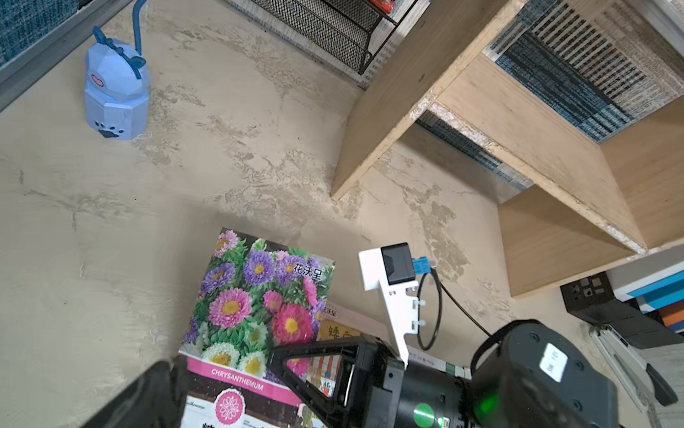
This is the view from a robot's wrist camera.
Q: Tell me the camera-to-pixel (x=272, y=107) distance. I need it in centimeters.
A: 52.0
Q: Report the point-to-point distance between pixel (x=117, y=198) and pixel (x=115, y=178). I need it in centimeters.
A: 2.4
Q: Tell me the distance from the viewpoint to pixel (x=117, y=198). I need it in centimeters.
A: 34.8
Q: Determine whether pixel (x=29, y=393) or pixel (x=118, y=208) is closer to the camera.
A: pixel (x=29, y=393)
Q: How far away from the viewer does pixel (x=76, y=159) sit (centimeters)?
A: 34.4
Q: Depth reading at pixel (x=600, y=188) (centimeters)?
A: 46.7
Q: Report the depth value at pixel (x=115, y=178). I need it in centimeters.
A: 35.6
